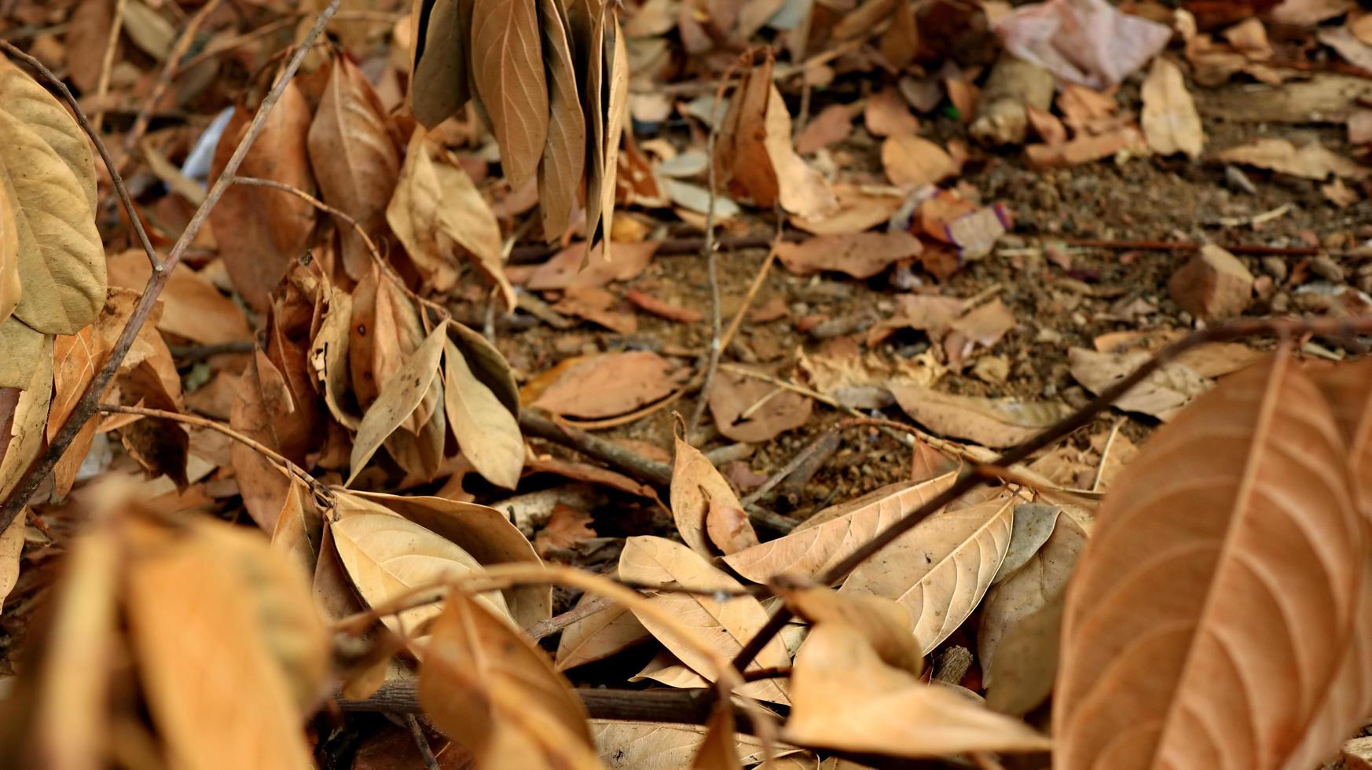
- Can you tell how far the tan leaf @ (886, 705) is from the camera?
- about 49.4 cm
